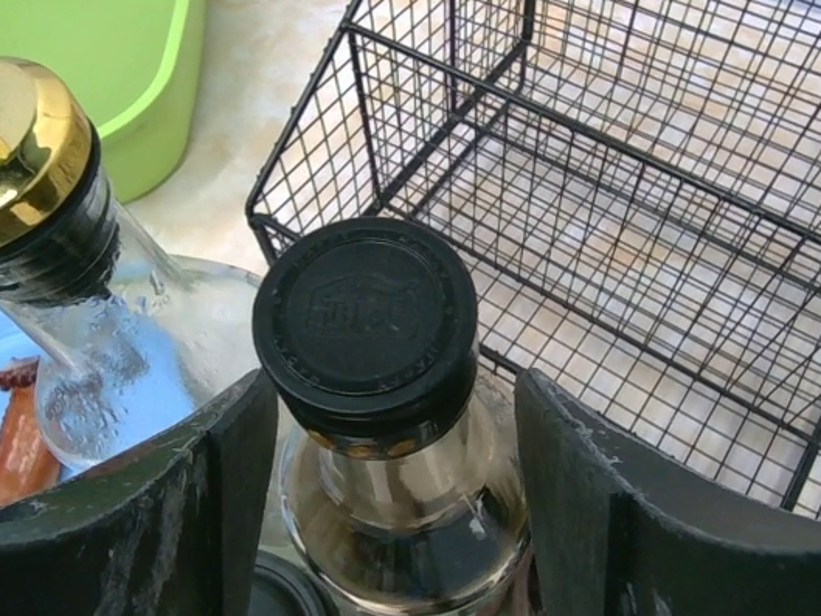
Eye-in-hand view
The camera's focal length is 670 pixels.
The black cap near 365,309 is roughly 3.1 cm across.
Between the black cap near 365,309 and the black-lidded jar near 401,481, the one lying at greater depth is the black-lidded jar.
